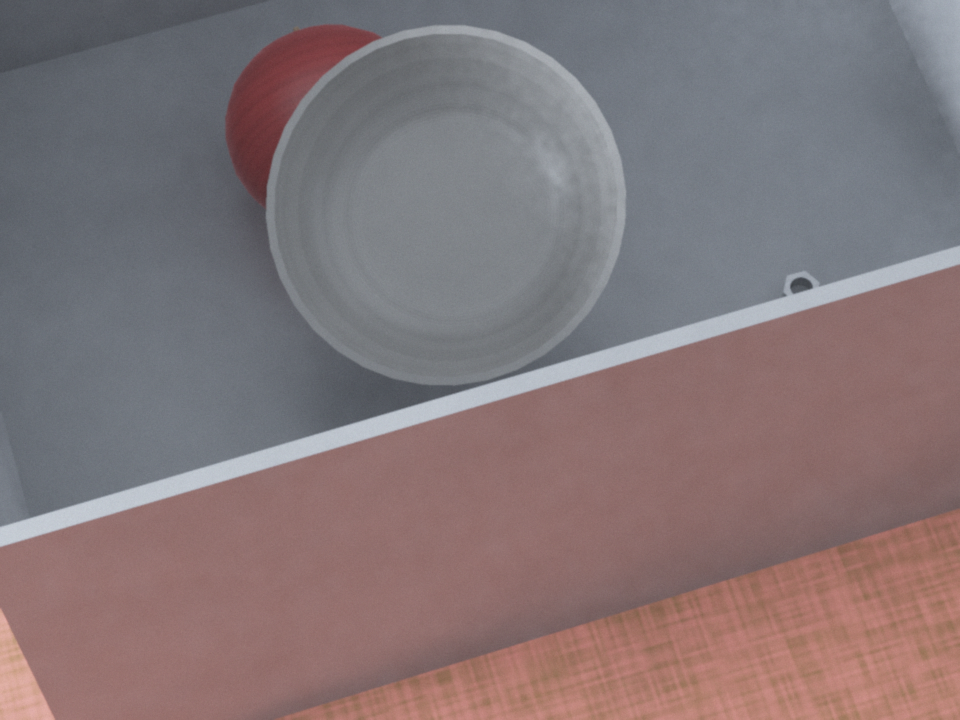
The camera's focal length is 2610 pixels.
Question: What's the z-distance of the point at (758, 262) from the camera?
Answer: 101.8cm.

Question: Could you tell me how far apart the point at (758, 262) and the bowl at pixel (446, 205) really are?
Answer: 13.5cm.

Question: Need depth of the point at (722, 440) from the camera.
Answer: 83.9cm.

